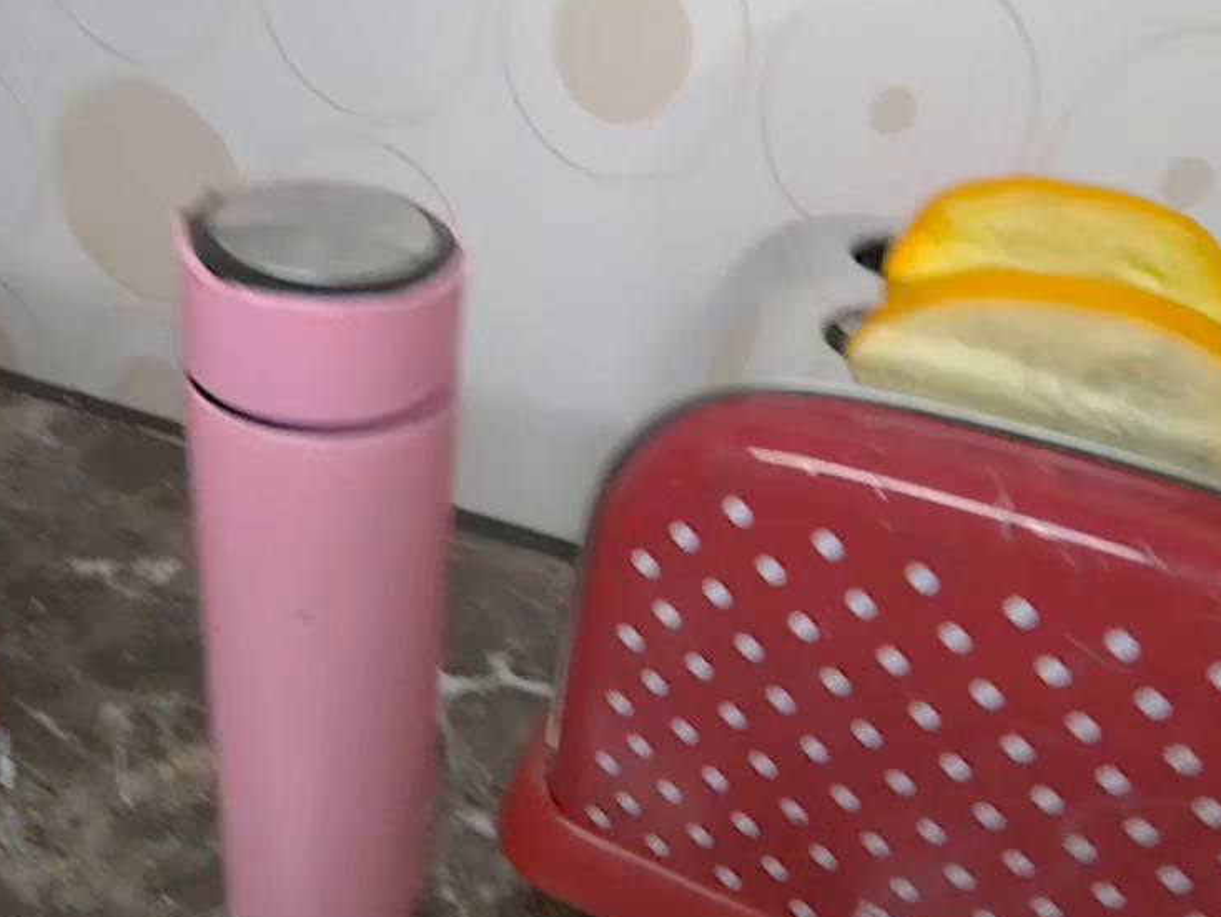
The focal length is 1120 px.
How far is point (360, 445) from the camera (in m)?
0.246
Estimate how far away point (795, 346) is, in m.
0.306
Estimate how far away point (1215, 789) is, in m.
0.276
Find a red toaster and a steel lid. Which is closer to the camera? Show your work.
Red toaster: at (1045, 748), depth ≈ 28.6 cm
Steel lid: at (280, 233), depth ≈ 24.3 cm
Comparison: 24.3 < 28.6
Closer: steel lid
